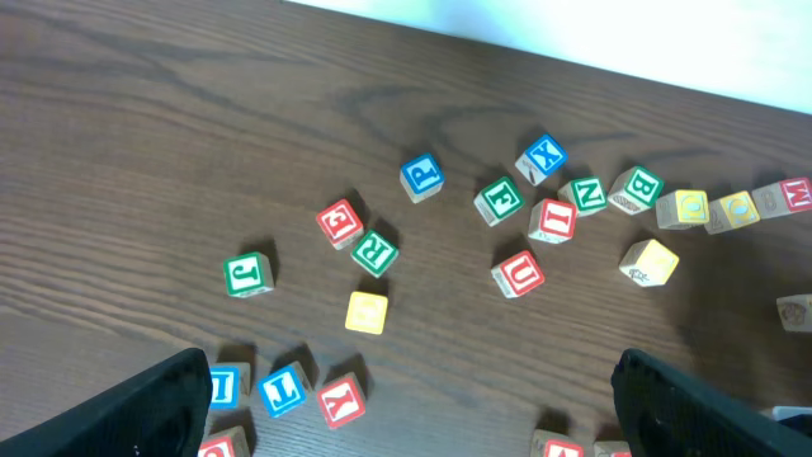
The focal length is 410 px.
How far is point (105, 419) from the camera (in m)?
0.067
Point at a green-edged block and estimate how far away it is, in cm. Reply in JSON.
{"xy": [376, 253], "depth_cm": 34.4}
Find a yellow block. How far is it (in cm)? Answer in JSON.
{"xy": [368, 304], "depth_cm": 33.6}
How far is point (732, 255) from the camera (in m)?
0.393
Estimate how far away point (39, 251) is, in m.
0.359
